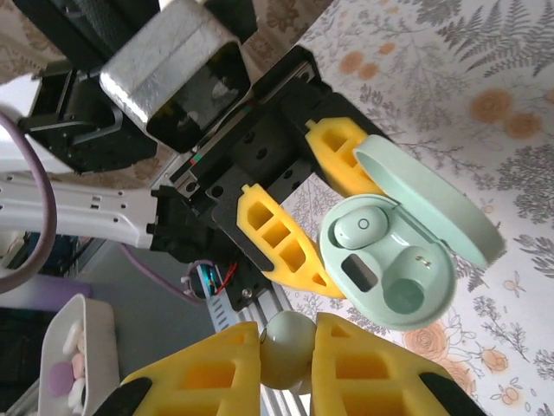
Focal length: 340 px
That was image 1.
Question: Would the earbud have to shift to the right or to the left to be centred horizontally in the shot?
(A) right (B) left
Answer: (B)

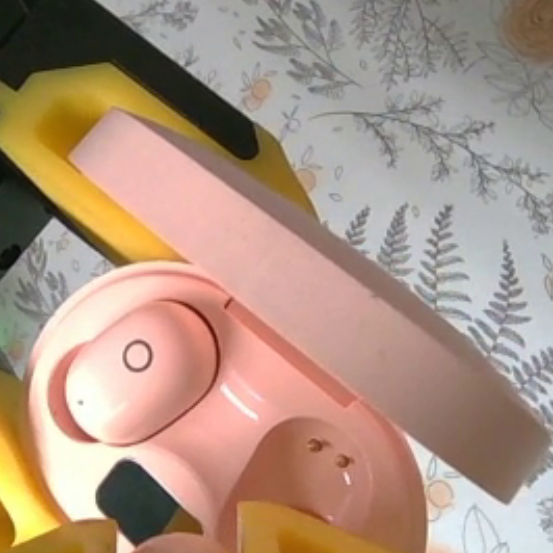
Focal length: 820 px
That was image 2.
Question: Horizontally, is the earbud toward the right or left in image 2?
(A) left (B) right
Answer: (A)

